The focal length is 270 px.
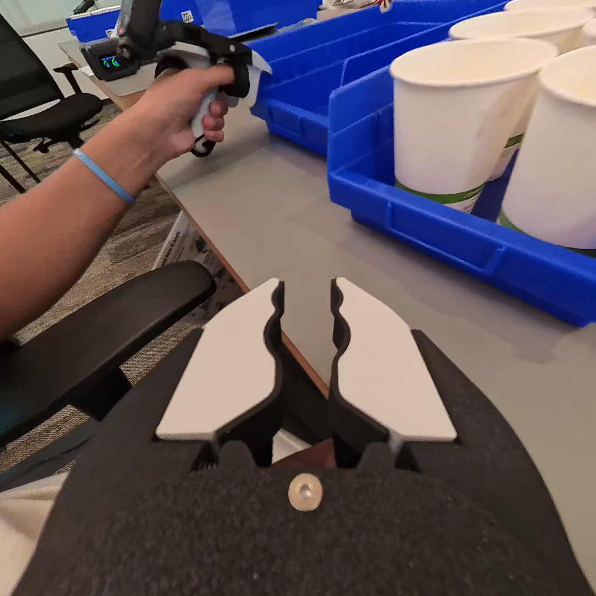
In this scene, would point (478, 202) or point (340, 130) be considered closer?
point (340, 130)

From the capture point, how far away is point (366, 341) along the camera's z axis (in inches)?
3.45

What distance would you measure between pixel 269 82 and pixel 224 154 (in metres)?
0.121

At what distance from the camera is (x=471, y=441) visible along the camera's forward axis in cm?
5.9

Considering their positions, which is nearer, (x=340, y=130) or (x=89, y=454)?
(x=89, y=454)

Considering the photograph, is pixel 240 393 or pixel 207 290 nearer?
pixel 240 393

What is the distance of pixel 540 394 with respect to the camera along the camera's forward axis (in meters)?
0.142

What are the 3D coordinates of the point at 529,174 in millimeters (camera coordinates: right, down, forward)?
(128, -68, 148)

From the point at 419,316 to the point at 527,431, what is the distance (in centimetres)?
8.3

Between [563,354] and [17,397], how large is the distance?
41.5 cm

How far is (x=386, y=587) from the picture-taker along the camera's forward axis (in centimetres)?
3.8

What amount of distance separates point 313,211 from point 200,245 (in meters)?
0.425

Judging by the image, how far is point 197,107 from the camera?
1.129 feet

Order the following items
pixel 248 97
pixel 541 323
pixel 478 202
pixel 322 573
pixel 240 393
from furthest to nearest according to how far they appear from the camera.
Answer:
1. pixel 248 97
2. pixel 478 202
3. pixel 541 323
4. pixel 240 393
5. pixel 322 573

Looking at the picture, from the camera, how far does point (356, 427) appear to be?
0.224ft

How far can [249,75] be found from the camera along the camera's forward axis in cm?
35.3

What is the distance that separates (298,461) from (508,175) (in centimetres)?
31.8

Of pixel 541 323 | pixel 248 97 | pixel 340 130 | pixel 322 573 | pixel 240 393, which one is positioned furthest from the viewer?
pixel 248 97

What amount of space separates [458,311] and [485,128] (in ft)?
0.368

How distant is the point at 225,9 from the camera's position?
0.694 metres

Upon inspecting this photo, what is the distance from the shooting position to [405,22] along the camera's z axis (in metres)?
0.431

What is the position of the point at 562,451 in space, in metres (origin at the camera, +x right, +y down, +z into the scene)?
(0.127, 0.073, 0.126)

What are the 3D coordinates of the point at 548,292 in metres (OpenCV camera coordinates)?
(0.138, -0.003, 0.145)
